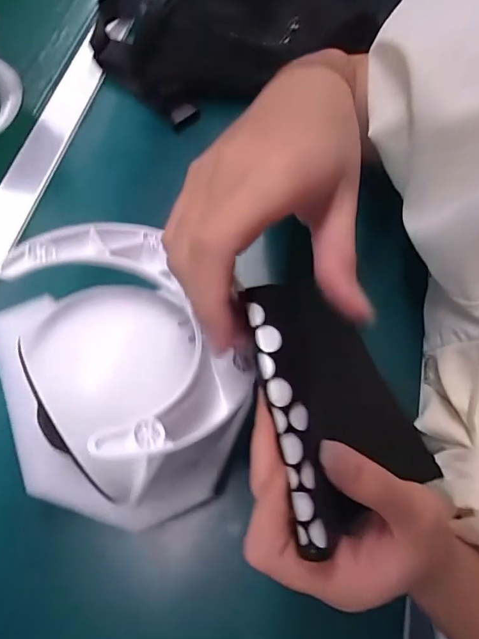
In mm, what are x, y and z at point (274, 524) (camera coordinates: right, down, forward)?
(13, 74, 164)

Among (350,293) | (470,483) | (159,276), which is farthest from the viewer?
(470,483)

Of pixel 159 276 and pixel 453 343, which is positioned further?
pixel 453 343

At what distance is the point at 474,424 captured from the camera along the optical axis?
0.861ft

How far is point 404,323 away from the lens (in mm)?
345

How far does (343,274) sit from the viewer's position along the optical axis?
6.14 inches

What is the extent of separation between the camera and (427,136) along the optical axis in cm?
23.6

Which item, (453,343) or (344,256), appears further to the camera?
(453,343)

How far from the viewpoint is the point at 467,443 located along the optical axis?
0.869ft

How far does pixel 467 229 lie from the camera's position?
22.7 cm

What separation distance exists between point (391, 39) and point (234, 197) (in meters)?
0.197

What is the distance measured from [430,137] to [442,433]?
0.181m

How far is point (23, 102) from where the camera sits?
1.486 feet

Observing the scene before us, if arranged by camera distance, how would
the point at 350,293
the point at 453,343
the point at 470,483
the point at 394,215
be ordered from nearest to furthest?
1. the point at 350,293
2. the point at 470,483
3. the point at 453,343
4. the point at 394,215

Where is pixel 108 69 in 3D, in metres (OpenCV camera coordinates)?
(-0.133, -0.258, 0.430)

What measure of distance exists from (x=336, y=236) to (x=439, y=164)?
12.2cm

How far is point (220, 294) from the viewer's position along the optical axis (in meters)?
0.142

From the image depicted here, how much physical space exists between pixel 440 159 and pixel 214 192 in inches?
6.01

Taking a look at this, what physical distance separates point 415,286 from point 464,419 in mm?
119

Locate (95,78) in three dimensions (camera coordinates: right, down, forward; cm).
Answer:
(-15.0, -25.5, 44.2)

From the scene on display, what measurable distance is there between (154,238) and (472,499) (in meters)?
0.225

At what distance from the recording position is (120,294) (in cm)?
21.8
